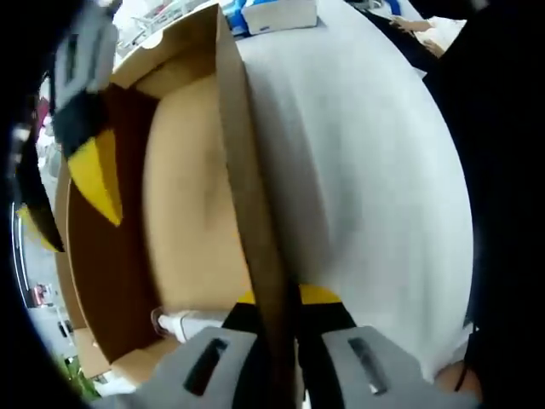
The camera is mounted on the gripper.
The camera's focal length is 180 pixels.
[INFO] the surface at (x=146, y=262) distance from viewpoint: 0.14 m
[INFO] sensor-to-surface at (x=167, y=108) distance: 0.16 m
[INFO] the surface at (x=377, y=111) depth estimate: 0.13 m
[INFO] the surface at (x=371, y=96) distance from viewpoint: 0.14 m
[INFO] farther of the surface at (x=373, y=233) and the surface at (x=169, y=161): The surface at (x=169, y=161)
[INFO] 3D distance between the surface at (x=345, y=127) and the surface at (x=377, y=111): 0.04 m
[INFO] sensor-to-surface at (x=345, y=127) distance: 0.14 m
